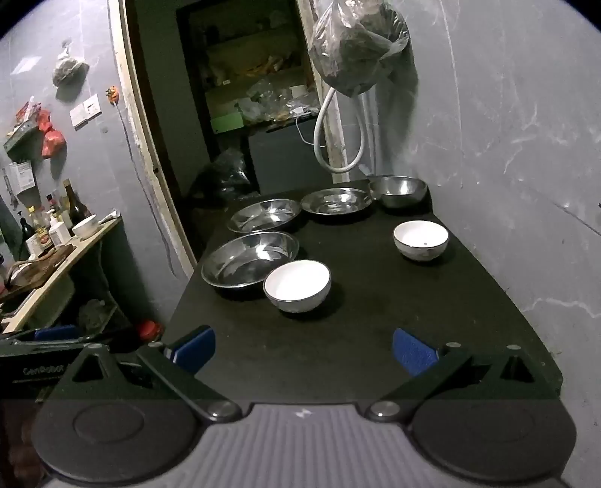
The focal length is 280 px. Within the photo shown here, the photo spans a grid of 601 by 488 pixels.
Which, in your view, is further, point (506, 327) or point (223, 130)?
point (223, 130)

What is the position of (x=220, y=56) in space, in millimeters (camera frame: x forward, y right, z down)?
(1634, -643, -1542)

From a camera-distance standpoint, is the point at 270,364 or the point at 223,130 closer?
the point at 270,364

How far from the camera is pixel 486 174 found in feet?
1.014

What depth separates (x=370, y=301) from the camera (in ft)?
1.144

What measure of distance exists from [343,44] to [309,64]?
63.04 inches

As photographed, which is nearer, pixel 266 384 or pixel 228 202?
pixel 266 384

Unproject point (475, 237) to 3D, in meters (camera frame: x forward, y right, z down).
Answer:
(0.377, 0.265, -0.036)

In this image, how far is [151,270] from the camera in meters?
1.163

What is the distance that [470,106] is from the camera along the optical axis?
0.294 metres

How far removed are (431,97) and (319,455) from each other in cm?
52.8

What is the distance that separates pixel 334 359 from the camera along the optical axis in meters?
0.284

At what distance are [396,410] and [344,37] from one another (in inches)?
22.78

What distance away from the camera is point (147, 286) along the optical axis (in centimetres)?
120.7

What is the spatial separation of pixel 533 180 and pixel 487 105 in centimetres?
11.7

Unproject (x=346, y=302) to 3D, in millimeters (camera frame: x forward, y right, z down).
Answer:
(356, 52, 55)

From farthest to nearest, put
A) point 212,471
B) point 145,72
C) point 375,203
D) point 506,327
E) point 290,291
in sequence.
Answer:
point 145,72 → point 375,203 → point 290,291 → point 506,327 → point 212,471

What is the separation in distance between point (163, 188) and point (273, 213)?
0.657 metres

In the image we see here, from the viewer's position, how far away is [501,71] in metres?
0.203

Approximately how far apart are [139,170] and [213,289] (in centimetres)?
81.9

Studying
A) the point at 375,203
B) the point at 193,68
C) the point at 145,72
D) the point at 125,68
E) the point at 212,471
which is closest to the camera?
the point at 212,471

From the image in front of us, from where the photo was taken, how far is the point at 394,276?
0.382 meters

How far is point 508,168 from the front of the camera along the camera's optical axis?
0.258 meters
